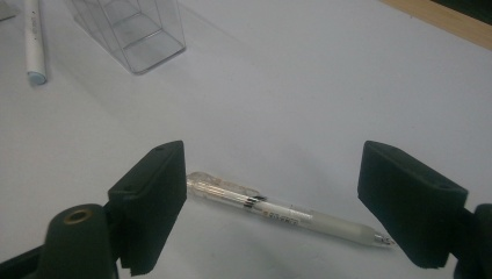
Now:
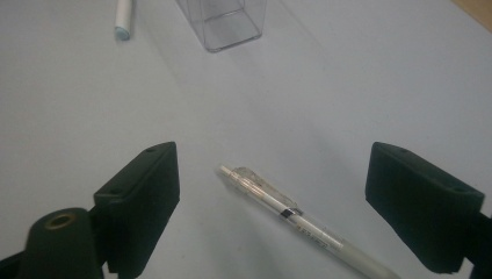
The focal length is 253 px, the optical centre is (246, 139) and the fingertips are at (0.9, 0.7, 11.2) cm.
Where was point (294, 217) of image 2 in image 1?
[258, 205]
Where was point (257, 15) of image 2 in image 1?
[176, 31]
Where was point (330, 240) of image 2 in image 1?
[299, 215]
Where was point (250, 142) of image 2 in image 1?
[197, 147]
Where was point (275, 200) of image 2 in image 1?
[235, 194]
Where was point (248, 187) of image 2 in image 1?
[205, 189]
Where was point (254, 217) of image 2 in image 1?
[220, 218]
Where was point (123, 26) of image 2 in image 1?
[37, 70]
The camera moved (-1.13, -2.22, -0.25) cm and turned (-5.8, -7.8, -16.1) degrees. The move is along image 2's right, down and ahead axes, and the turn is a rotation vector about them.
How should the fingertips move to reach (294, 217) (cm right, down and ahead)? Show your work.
In image 1: (258, 205)
Lens distortion: small
Without the rotation = (258, 205) rotated by (5.8, 7.8, 16.1) degrees = (277, 185)
Shift in y = 185 - 217 = -32 px
Pixels from centre = 185 - 139 = 46 px
Depth = (focal length * move down - pixels from centre * move ahead) / shift = (253 * (-2.22) - 46 * (-0.25)) / (-32) = (-561.66 - (-11.5)) / (-32) = -550.16 / (-32) = 17.2 cm
Right of the camera = (x - centre x) * depth / focal length = (294 - 246) * 17.2 / 253 = 3.3 cm
Down from the camera = (y - centre y) * depth / focal length = (217 - 139) * 17.2 / 253 = 5.3 cm
Offset = (right, down, depth) - fingertips = (3.3, 5.3, 17.2) - (0.9, 0.7, 11.2) = (2.4, 4.6, 6.0) cm
Is that point where the fingertips would close? no
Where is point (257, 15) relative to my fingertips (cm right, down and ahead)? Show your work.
In image 1: (176, 31)
Lens distortion: small
Without the rotation = (176, 31) rotated by (5.8, 7.8, 16.1) degrees = (246, -9)
Shift in y = -9 - 15 = -24 px
Pixels from centre = -9 - 139 = -148 px
Depth = (focal length * move down - pixels from centre * move ahead) / shift = (253 * (-2.22) - (-148) * (-0.25)) / (-24) = (-561.66 - 37) / (-24) = -598.66 / (-24) = 24.9 cm
Right of the camera = (x - centre x) * depth / focal length = (257 - 246) * 24.9 / 253 = 1.1 cm
Down from the camera = (y - centre y) * depth / focal length = (15 - 139) * 24.9 / 253 = -12.2 cm
Offset = (right, down, depth) - fingertips = (1.1, -12.2, 24.9) - (0.9, 0.7, 11.2) = (0.2, -12.9, 13.7) cm
Is that point where the fingertips would close? no
